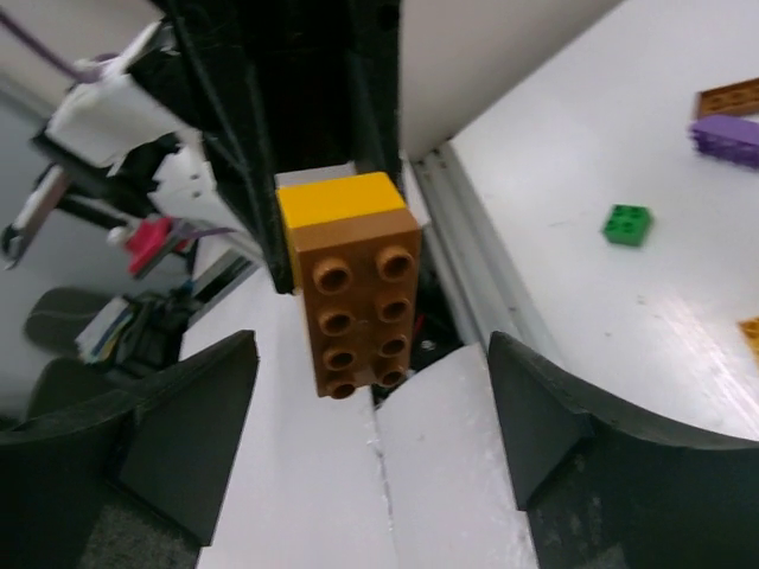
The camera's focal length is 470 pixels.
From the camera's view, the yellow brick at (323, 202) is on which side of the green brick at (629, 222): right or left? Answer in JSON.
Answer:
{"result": "left"}
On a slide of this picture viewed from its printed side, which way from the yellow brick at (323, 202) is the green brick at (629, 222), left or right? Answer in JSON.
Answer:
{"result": "right"}
